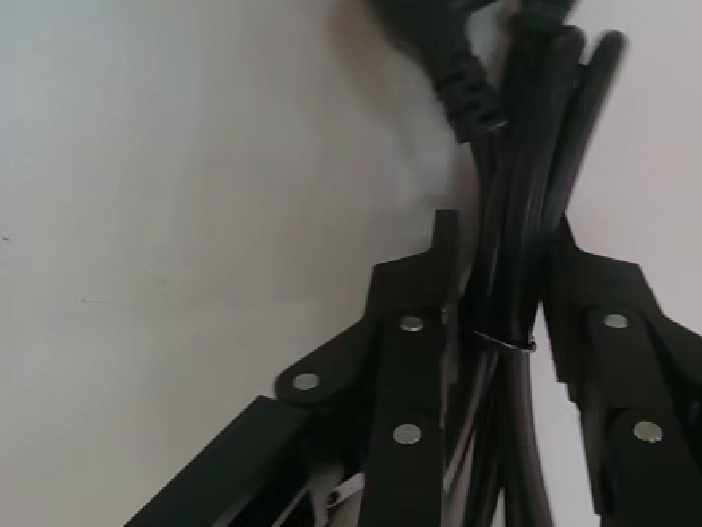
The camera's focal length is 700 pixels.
Need the closer of point x=249, y=336 and point x=492, y=269 to the camera.
[A] point x=249, y=336
[B] point x=492, y=269
Answer: [B]
Please compute the straight-line distance between point x=266, y=160 and point x=578, y=118.
[A] 23.3 cm
[B] 43.6 cm
[C] 6.6 cm
[D] 12.4 cm
Answer: [C]
Would point x=91, y=177 be farther from the viewpoint than point x=651, y=359?
[A] No
[B] Yes
Answer: [B]
Could you figure out which of point x=629, y=129 and point x=266, y=160 is farther away?
[A] point x=629, y=129
[B] point x=266, y=160
Answer: [A]
